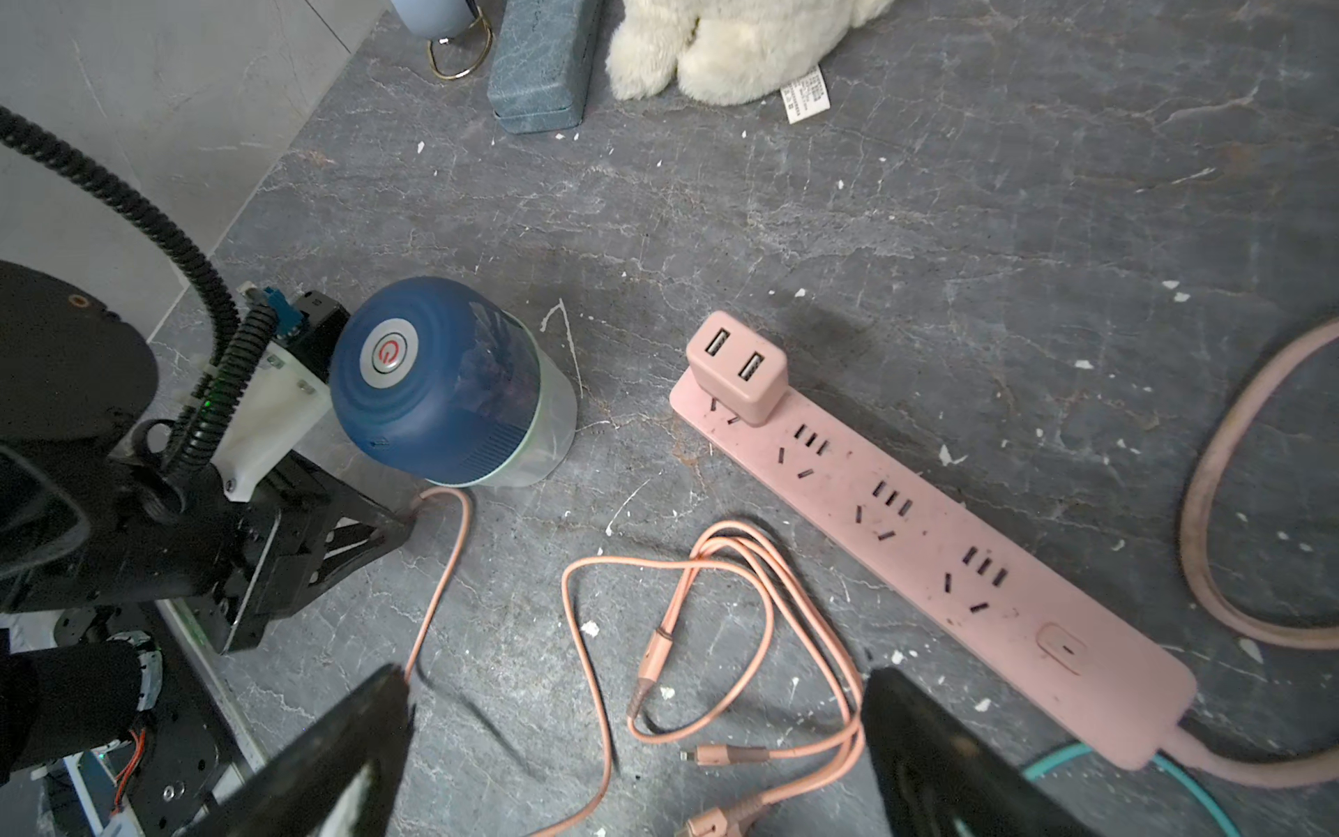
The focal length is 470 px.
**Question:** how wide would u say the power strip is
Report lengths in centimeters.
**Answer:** 4.5

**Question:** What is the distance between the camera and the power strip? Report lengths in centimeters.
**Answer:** 18.3

